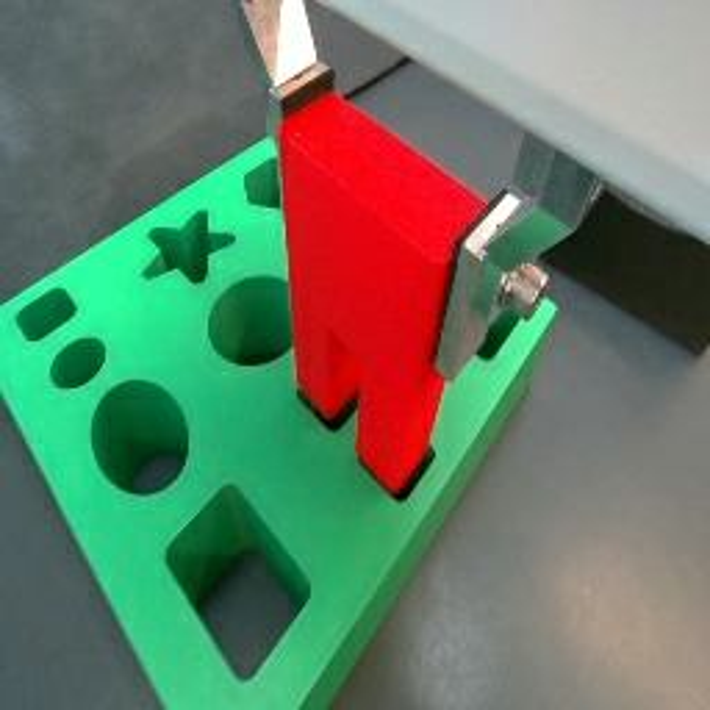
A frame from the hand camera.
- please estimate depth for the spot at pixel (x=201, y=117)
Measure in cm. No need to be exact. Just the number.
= 37
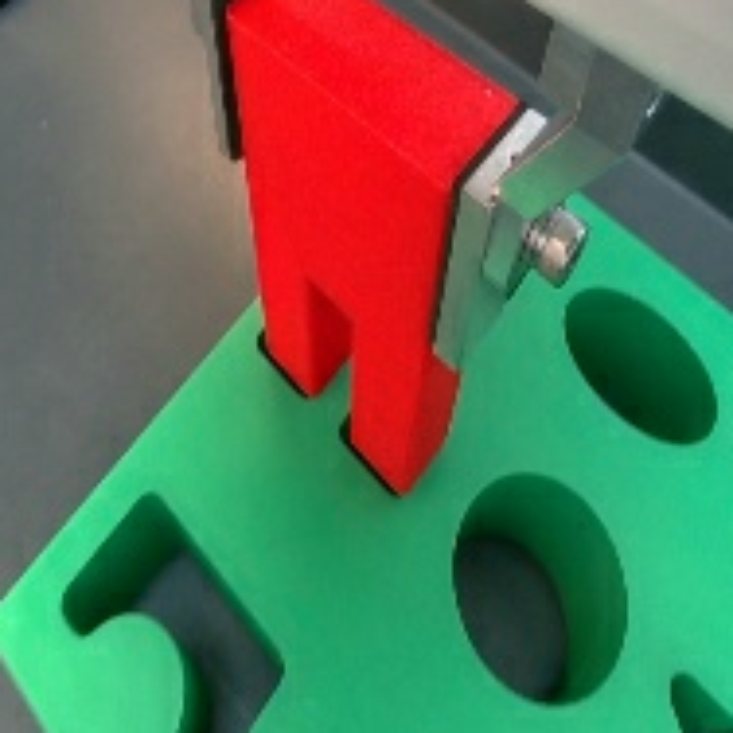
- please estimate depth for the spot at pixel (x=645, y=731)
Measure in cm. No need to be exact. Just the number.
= 18
